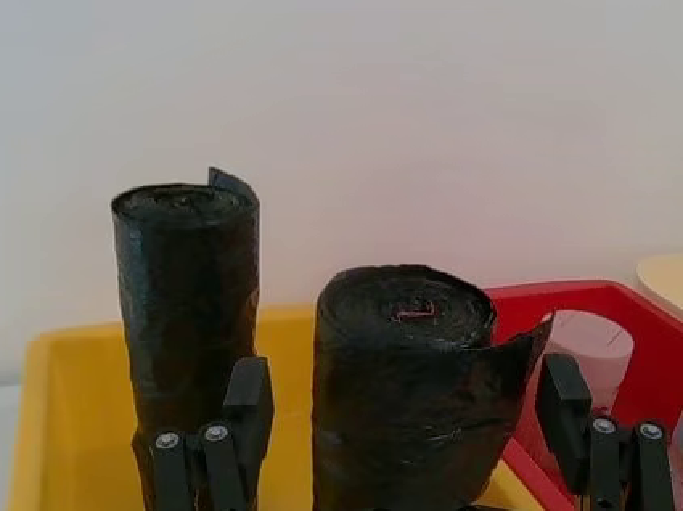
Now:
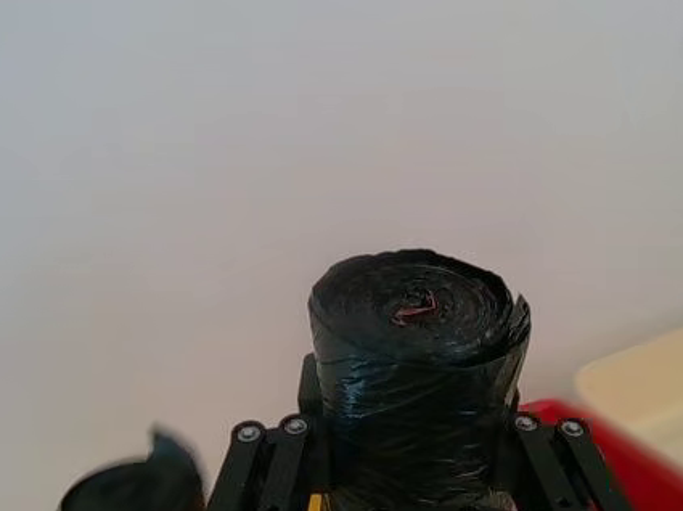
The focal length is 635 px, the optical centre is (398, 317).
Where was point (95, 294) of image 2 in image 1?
[138, 131]
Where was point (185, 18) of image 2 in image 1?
out of view
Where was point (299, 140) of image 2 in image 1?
[347, 3]
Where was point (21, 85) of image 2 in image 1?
out of view
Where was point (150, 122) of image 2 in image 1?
out of view
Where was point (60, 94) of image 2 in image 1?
out of view
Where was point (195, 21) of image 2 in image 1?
out of view
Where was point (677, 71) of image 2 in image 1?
out of view
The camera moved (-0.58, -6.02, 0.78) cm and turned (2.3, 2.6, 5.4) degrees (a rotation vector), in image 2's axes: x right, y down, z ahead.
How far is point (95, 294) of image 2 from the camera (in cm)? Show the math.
Same point in image 1: (138, 131)
Lens distortion: small
With the camera's turn undone = (138, 131) rotated by (-2.3, -2.6, -5.4) degrees = (91, 182)
Disparity in y = 182 - 294 = -112 px
Pixels from centre = 182 - 317 = -135 px
Depth = (focal length × move down - pixels from centre × move ahead) / disparity = (635 × (-6.02) - (-135) × 0.78) / (-112) = (-3822.7 - (-105.3)) / (-112) = -3717.4 / (-112) = 33.2 cm
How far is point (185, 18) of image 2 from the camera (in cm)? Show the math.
Same point in image 1: out of view, so can't triangulate
Depth ≈ 30.5 cm
